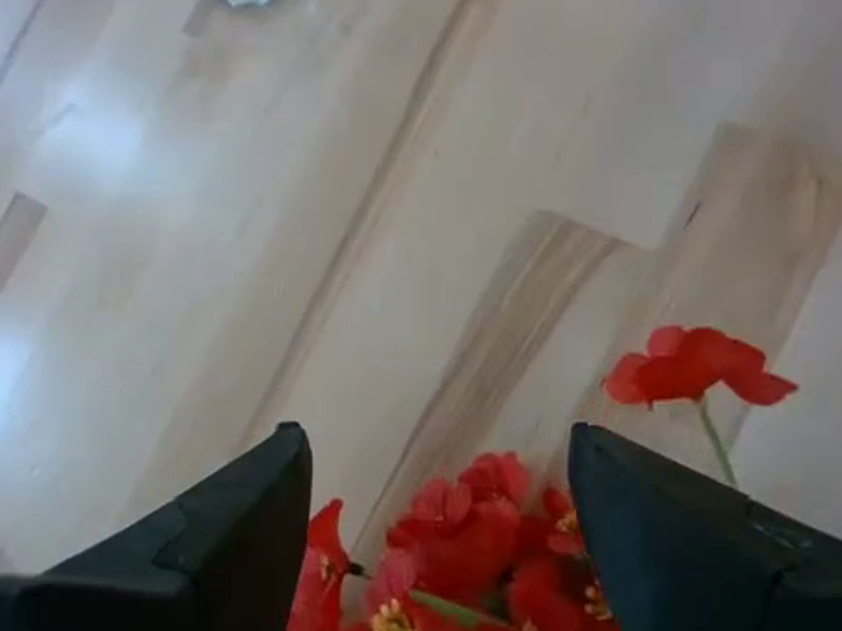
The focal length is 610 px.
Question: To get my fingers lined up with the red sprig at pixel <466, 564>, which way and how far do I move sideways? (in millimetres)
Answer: right: 11

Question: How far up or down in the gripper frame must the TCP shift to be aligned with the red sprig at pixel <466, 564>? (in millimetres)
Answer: down: 55

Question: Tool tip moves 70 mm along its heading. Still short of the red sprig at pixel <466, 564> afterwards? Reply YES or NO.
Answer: NO

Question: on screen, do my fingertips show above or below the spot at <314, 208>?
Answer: below

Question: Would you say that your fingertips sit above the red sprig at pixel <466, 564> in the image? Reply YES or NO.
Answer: YES

